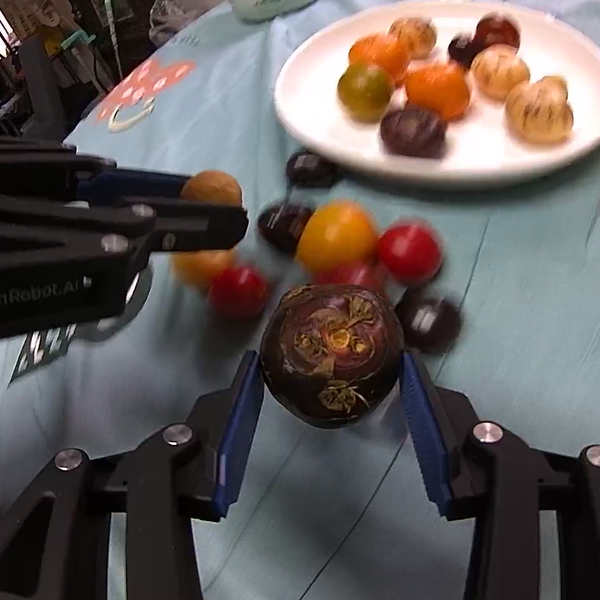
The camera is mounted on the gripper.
Determine the physical width of the dark purple fruit. Give it in millimeters. Answer: 42mm
Quick one: depth of the dark purple fruit (millimeters)? Answer: 107mm
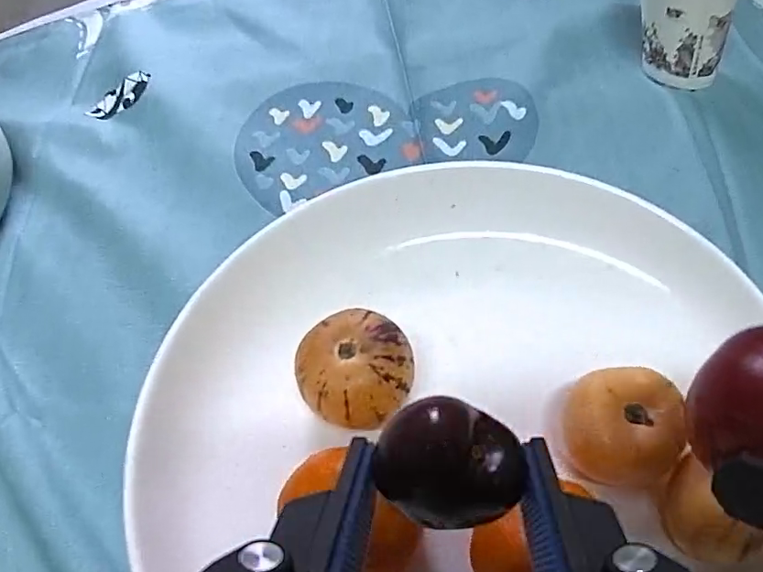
Determine the physical width of the dark plum. Give it in millimeters. Answer: 31mm
Quick one: depth of the dark plum (millimeters)? Answer: 105mm
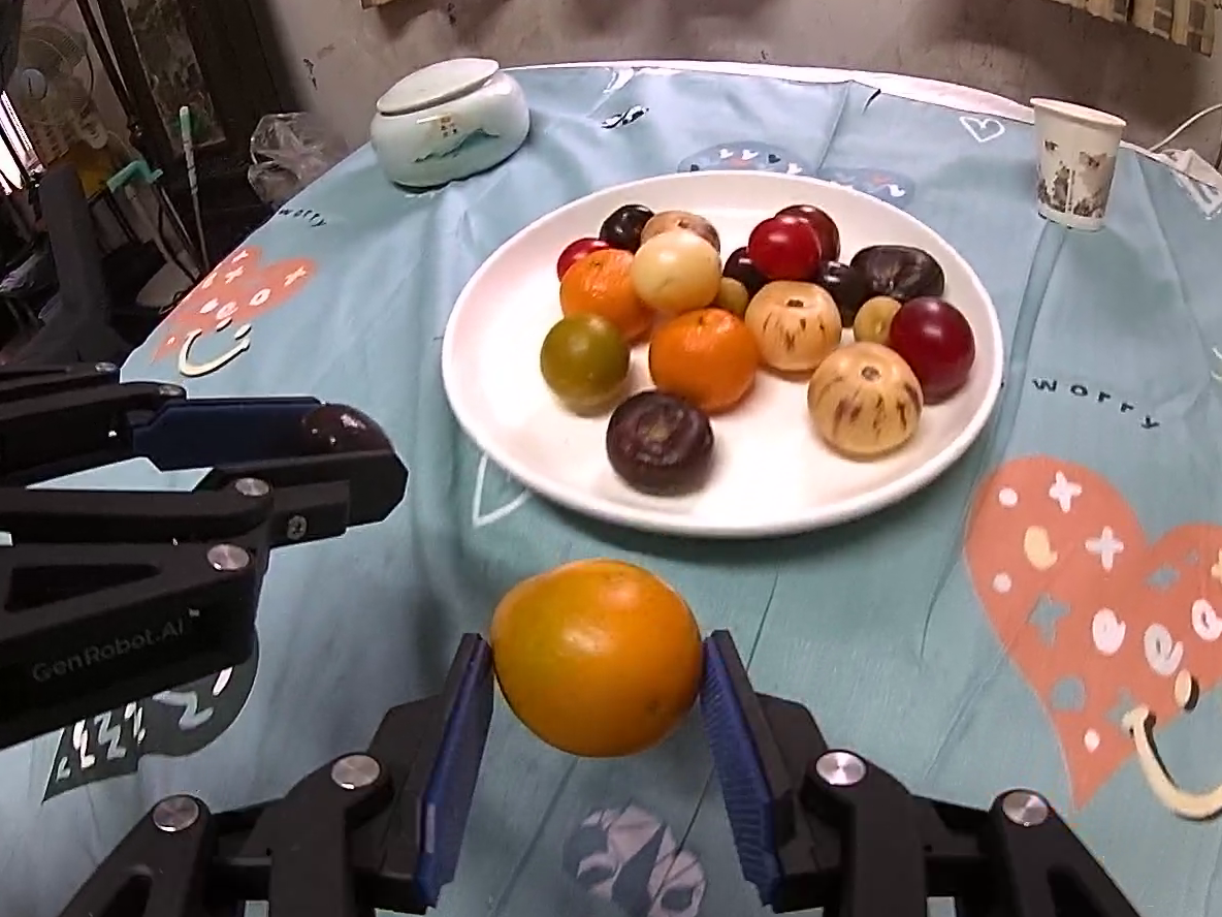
Determine the physical width of the orange fruit. Give it in millimeters. Answer: 38mm
Quick one: depth of the orange fruit (millimeters)? Answer: 103mm
